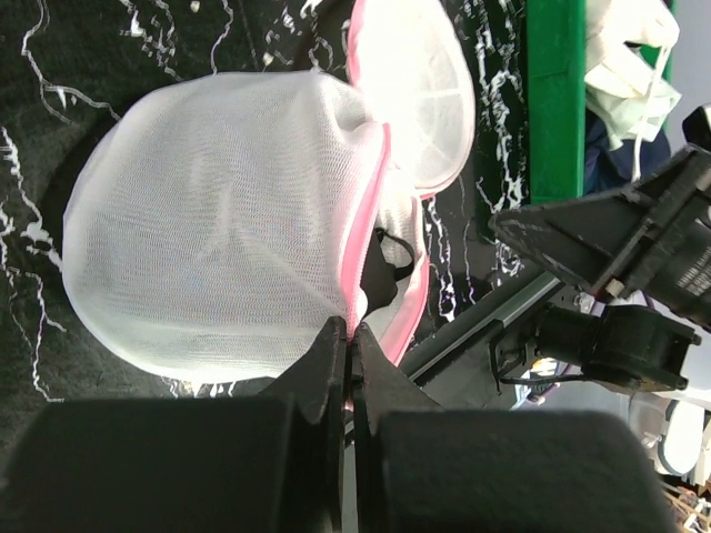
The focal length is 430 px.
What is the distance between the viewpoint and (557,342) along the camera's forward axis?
0.493 meters

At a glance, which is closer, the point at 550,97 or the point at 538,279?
the point at 550,97

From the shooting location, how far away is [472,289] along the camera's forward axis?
17.56 inches

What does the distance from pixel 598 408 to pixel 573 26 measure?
59.2cm

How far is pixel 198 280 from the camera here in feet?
0.618

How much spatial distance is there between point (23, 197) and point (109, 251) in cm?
5.0

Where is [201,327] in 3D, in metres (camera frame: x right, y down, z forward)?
(-0.068, 0.025, 0.190)

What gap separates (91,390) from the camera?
0.771 feet

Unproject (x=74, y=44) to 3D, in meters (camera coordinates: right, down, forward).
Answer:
(-0.137, -0.110, 0.208)

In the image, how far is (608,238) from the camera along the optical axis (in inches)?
10.60

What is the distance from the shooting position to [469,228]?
42.7cm

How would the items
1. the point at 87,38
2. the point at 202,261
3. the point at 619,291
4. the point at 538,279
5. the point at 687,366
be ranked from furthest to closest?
the point at 538,279 > the point at 687,366 > the point at 619,291 > the point at 87,38 > the point at 202,261

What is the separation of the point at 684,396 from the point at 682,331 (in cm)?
6.2

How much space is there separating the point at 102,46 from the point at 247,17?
0.085 m

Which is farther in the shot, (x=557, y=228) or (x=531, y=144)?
(x=531, y=144)

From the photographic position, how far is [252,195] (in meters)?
0.189

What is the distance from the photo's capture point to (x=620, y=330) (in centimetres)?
43.3

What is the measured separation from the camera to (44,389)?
0.221m

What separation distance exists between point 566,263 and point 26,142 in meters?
0.307

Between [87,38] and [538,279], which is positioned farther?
[538,279]

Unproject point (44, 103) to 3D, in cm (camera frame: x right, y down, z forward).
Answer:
(-14.9, -8.0, 20.4)

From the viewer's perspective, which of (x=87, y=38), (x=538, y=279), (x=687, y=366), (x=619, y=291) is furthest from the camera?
(x=538, y=279)

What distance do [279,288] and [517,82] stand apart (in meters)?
0.389
